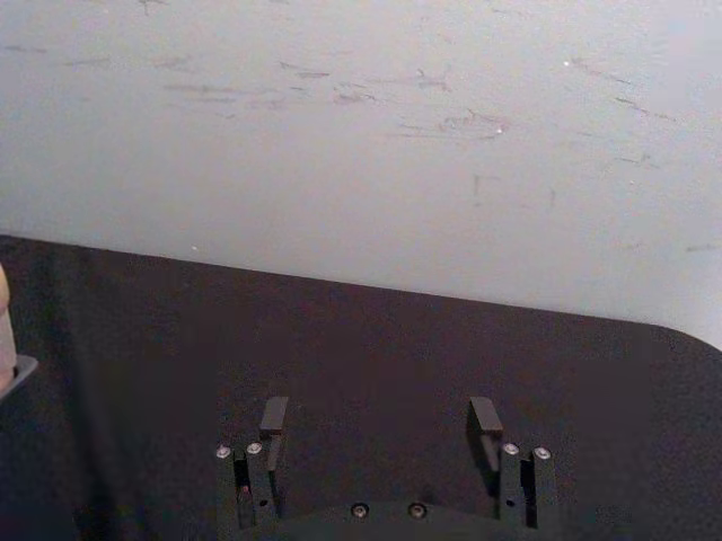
Query: What depth does the camera see the point at 357,173 at? In centimetres, please.
Result: 37.4 cm
Query: Depth reading at the point at 299,435? In centimetres, please.
Result: 26.5 cm
Query: Is the point at 191,124 less than 22 cm from the camera?
Result: no
Query: is the point at 202,256 more distant from the lens than the point at 29,287
Result: yes
